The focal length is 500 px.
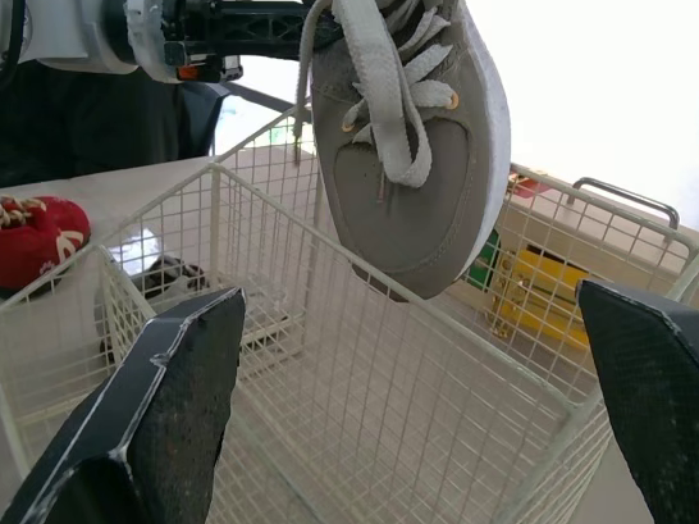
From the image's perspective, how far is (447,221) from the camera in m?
0.20

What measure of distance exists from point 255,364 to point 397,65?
0.942ft

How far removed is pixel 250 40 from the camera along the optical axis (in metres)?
0.27

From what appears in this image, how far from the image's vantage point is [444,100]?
184 millimetres

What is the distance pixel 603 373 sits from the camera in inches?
3.56

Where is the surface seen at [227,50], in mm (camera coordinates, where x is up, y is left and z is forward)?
(118, 68, 278)

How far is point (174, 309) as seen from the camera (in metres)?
0.08

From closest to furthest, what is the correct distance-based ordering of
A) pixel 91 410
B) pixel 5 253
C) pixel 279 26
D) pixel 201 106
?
pixel 91 410, pixel 279 26, pixel 5 253, pixel 201 106

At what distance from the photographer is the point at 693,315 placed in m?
0.07

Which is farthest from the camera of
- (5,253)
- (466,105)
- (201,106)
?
(201,106)

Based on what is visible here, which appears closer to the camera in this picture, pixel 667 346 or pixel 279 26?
pixel 667 346

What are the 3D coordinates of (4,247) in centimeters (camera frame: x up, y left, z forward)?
(1.2, 29.0, 43.1)

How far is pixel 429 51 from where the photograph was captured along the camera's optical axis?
185mm

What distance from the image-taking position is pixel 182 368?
0.07 m

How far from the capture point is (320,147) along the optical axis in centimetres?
24.4

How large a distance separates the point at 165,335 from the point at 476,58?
15.3cm

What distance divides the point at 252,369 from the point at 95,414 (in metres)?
0.35

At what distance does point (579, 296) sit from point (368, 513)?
0.25 metres

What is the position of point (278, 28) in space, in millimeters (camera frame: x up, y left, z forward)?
(125, 38, 266)

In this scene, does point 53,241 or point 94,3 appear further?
point 53,241

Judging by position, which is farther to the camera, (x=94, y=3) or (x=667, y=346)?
(x=94, y=3)

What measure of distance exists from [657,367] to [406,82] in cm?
13.9
